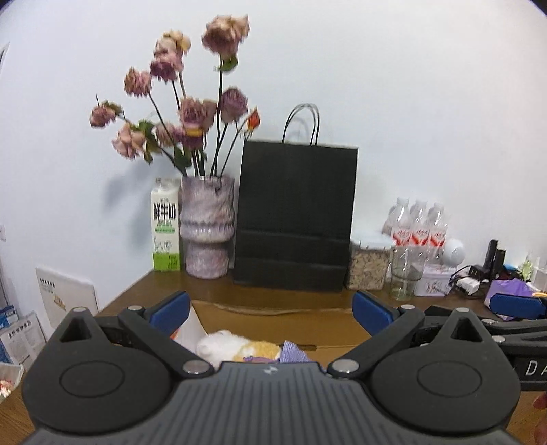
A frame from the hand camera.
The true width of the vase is 5.0in.
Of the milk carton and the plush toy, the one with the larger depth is the milk carton.
